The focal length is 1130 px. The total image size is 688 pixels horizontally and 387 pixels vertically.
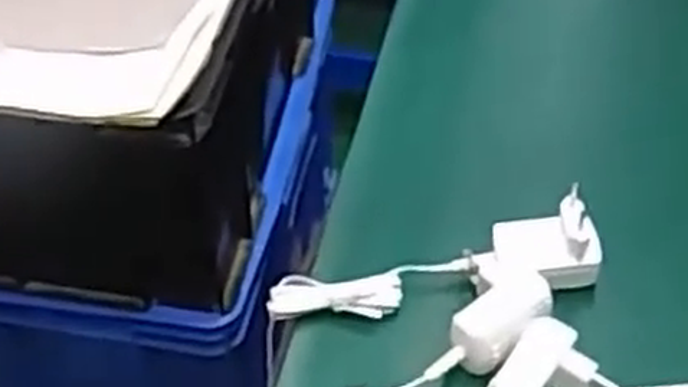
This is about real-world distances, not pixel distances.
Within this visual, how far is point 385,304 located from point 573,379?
0.120m

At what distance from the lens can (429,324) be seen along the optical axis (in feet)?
2.163

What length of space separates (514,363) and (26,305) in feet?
1.580

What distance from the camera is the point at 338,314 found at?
0.658 m

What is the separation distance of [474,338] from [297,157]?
1.557 feet

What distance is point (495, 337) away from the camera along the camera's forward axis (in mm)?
606

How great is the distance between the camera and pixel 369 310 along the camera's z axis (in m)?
0.650

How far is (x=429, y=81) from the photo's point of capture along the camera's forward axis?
0.883 m

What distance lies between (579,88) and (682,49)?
129 millimetres

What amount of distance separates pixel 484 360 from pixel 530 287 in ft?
0.159

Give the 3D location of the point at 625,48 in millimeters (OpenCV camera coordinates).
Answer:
(257, -133, 1024)

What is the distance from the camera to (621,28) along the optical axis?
1032 mm

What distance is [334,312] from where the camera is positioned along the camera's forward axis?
0.658 metres

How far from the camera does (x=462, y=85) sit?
91.5 centimetres

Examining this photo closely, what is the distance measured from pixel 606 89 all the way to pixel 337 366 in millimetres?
450

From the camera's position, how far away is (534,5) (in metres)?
1.002

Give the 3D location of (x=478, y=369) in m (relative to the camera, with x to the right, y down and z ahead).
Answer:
(0.074, 0.097, 0.614)

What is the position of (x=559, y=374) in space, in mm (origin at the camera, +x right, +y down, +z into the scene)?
(115, 97, 594)
